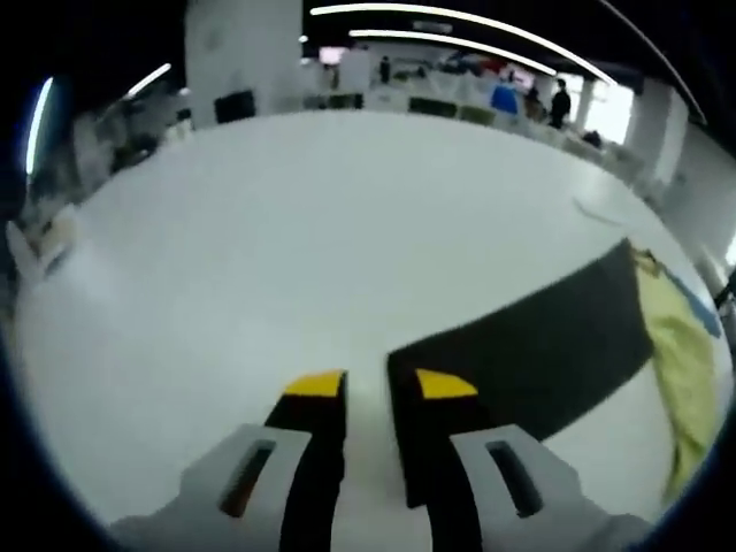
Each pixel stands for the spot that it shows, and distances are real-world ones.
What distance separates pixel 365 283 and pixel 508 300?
0.117 meters

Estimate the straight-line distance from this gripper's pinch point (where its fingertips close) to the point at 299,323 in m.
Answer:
0.062

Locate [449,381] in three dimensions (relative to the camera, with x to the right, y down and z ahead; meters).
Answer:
(0.030, 0.048, 0.094)

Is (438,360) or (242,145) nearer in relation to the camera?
(438,360)

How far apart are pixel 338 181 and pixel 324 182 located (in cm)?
1.9

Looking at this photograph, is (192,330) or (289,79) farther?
(289,79)

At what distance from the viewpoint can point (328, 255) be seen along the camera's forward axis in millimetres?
206

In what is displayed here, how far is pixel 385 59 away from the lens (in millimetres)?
4600

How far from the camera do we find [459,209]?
27.1cm

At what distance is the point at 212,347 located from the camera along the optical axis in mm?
136

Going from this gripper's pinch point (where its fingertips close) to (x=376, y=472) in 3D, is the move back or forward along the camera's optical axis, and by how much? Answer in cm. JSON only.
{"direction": "back", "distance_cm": 3.1}

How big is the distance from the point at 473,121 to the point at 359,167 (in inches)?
103.05

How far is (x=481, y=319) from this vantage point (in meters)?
0.162

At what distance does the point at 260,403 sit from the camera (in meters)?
0.115

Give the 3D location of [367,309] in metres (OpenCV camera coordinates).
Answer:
(-0.007, 0.029, 0.168)

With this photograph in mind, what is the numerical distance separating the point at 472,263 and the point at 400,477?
176 millimetres

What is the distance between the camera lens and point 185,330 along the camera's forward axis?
0.465ft

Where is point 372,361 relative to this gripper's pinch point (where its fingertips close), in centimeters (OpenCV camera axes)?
(-0.1, 0.6, 1.7)

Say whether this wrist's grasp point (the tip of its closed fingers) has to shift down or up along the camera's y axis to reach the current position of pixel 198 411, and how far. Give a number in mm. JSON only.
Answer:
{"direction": "down", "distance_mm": 39}

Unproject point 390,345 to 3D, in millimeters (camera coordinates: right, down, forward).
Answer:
(8, 49, 150)

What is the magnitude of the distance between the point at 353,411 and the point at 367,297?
82 millimetres

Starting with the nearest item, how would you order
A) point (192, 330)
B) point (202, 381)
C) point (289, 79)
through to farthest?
point (202, 381)
point (192, 330)
point (289, 79)

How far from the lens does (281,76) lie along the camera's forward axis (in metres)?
1.740

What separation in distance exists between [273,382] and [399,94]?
2.214 metres

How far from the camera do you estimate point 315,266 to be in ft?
0.646

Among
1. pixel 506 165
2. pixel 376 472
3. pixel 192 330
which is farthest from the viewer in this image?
pixel 506 165

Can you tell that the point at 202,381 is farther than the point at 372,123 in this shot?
No
